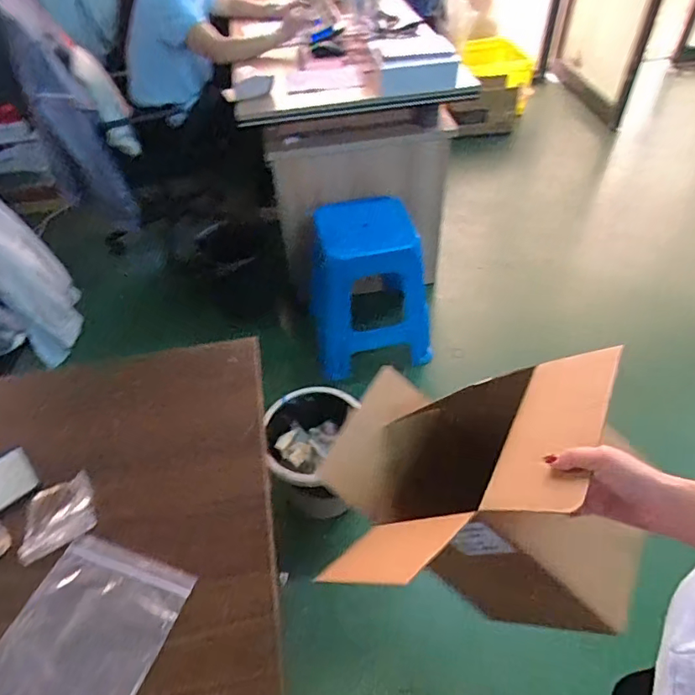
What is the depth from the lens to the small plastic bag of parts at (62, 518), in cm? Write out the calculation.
Edge pixels: (17, 551), (95, 511)
Real size parallel to the image plane ≈ 11.1 cm
Size in the image = √((95 − 17)² + (551 − 511)²) = 88 px
Focal length ≈ 510 px
Depth = focal length × real size / size in the image = 510 × 11.1 / 88 = 64.3 cm
